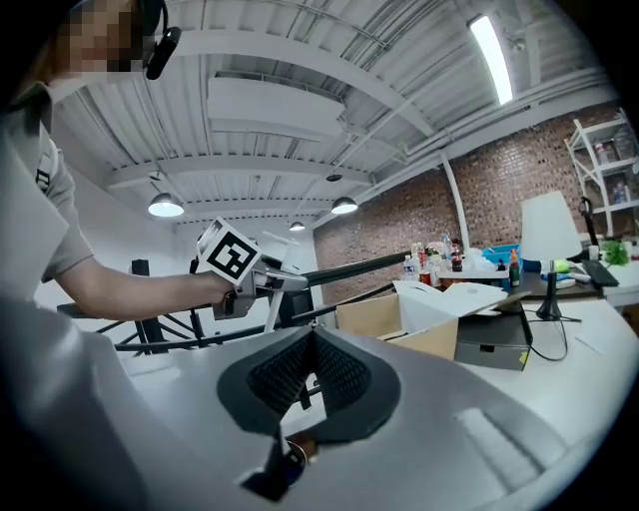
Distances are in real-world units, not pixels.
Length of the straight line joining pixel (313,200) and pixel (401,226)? approximately 3.0 metres
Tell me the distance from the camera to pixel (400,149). approximately 2.3 metres
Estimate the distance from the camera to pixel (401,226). approximately 3.1 metres
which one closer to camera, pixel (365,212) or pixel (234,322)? pixel (365,212)
